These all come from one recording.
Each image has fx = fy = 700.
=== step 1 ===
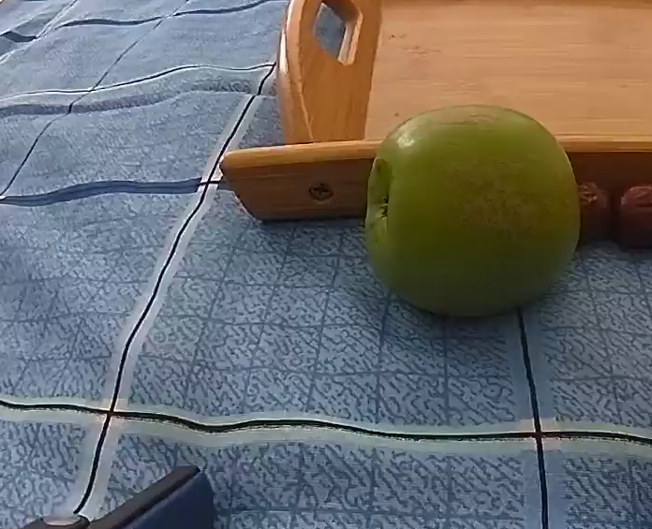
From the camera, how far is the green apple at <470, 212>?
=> about 16.4 centimeters
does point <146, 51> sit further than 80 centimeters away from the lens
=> no
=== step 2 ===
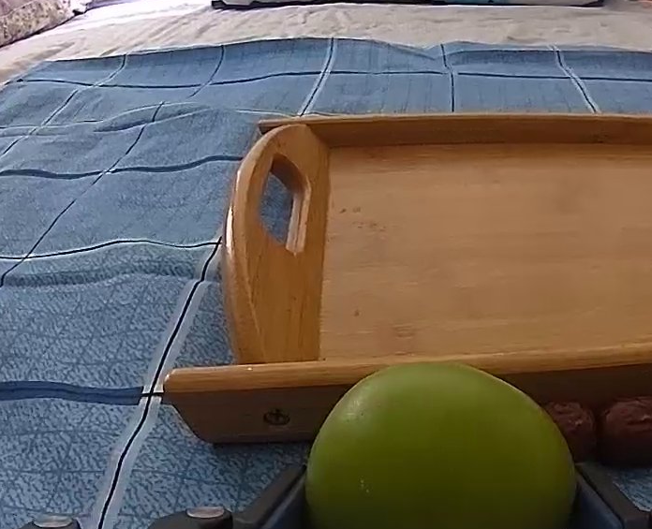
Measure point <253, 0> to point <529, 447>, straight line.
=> about 116.6 centimeters
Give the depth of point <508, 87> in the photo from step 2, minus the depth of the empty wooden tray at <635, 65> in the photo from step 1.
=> 25.0 centimeters
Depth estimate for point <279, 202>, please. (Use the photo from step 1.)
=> about 22.9 centimeters
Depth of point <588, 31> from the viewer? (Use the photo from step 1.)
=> about 33.4 centimeters
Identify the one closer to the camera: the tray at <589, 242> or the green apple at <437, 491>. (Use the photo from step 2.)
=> the green apple
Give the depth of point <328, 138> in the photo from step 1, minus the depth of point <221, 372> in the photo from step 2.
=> 4.3 centimeters
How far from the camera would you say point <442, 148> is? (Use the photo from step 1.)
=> about 16.7 centimeters
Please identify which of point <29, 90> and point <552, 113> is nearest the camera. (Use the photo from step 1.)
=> point <552, 113>
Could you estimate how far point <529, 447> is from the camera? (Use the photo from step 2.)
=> about 12.2 centimeters
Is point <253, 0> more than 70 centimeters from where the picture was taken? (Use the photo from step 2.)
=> yes
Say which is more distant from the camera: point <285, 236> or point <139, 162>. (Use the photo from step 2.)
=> point <139, 162>
